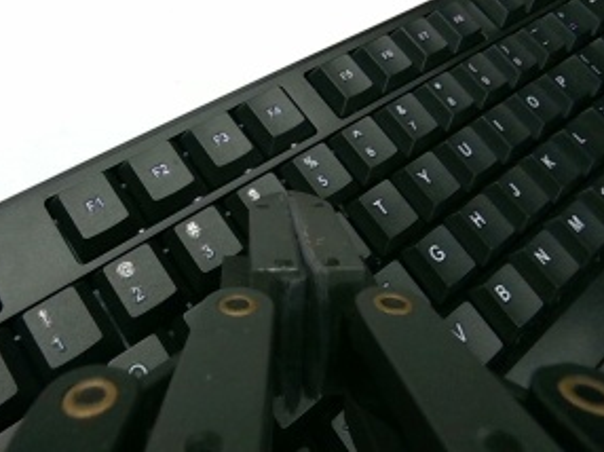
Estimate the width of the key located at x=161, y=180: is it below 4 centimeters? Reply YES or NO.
YES

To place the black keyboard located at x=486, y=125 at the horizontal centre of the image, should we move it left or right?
left

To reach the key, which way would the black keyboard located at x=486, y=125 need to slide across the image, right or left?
left

